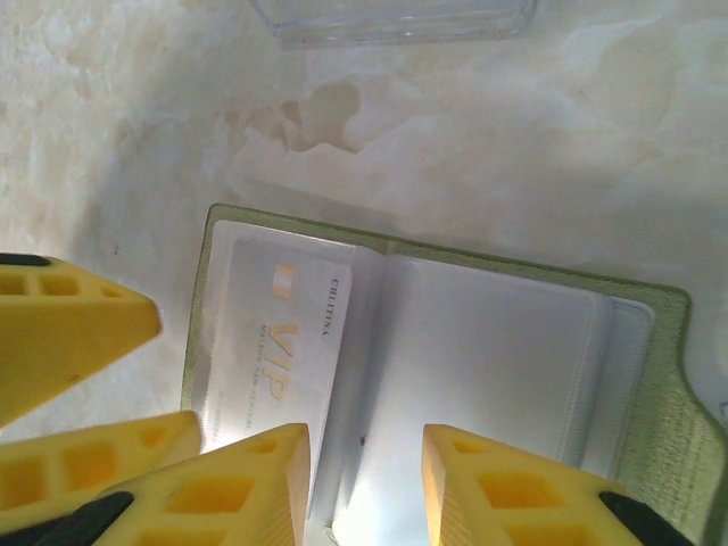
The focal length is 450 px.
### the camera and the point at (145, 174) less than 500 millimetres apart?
yes

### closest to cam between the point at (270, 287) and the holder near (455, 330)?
holder near (455, 330)

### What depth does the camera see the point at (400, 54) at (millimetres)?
155

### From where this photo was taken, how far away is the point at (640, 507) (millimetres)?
60

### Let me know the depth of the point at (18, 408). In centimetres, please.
14.1

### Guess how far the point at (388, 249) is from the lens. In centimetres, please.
15.4

